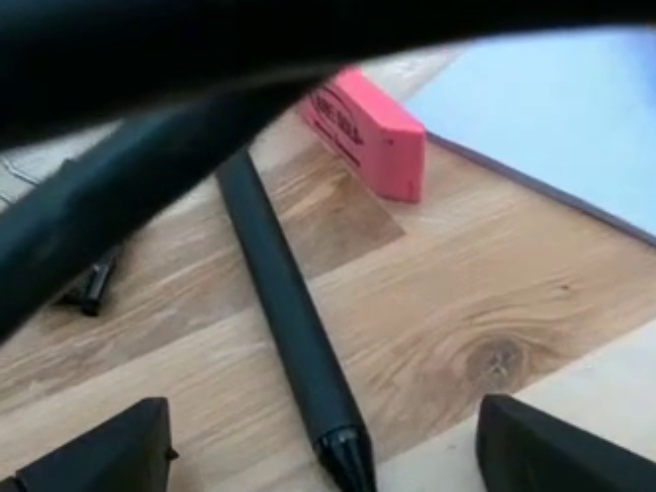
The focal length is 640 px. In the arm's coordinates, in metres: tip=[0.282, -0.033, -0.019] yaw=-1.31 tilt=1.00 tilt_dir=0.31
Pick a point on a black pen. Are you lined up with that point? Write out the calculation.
Black pen: at (287, 323)
Spot straight below the gripper: (330, 431)
Offset right in the picture ≈ -0.006 m
Offset up in the picture ≈ 0.019 m
Picture right, in the arm's axes = (cos(yaw), sin(yaw)) = (cos(-1.31), sin(-1.31)) = (0.258, -0.966)
Picture up, in the arm's axes = (-sin(yaw), cos(yaw)) = (0.966, 0.258)
Move = offset right × picture right + offset up × picture up = -0.006 × (0.258, -0.966) + 0.019 × (0.966, 0.258) = (0.017, 0.011) m
New position = tip + move = (0.282, -0.033) + (0.017, 0.011) = (0.299, -0.022) m
Length of the move = √(0.017² + 0.011²) = 0.02025 m
Lined up (within 0.02 m)? 0.02025 ≥ 0.02, so no
